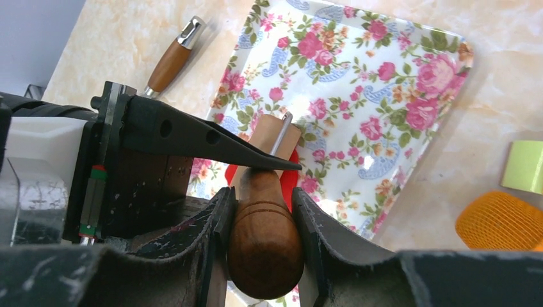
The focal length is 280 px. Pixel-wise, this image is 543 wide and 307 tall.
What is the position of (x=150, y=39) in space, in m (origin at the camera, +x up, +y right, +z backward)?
(0.170, -0.177, -0.402)

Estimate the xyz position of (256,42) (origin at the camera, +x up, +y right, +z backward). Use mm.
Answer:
(124, -17, -304)

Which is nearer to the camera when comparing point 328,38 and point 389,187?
point 389,187

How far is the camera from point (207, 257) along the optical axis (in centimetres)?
7.9

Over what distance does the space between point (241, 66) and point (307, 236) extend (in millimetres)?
254

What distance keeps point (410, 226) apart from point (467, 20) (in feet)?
0.547

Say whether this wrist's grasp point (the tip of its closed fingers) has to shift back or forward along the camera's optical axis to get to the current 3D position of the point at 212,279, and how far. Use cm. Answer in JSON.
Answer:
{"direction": "back", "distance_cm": 6.5}

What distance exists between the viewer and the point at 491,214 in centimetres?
17.1

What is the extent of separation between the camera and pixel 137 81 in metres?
0.412

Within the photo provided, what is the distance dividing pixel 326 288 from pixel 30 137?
3.90 inches

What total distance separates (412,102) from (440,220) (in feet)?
0.313

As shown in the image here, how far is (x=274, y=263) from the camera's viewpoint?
9.4 centimetres

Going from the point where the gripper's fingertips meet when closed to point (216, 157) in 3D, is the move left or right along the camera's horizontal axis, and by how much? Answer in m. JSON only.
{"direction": "left", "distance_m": 0.025}

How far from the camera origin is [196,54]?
35.4cm

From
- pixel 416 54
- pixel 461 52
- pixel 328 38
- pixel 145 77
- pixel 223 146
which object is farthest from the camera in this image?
pixel 145 77

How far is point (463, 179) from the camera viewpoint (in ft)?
0.676

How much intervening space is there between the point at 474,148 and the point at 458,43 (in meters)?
0.078

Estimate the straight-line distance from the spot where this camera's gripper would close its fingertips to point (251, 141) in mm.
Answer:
96

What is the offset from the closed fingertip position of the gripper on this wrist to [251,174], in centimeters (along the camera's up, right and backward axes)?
(0.9, -0.8, -1.9)

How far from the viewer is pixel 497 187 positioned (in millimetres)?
196

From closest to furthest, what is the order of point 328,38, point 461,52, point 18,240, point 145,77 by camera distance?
point 18,240 < point 461,52 < point 328,38 < point 145,77

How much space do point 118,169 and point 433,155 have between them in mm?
217

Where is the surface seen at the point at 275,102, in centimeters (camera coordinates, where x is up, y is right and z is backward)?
(5.5, 0.4, -28.7)

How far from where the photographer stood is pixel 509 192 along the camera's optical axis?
193mm

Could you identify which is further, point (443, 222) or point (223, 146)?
point (443, 222)

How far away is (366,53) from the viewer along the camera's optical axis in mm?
244

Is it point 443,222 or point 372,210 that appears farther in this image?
point 372,210
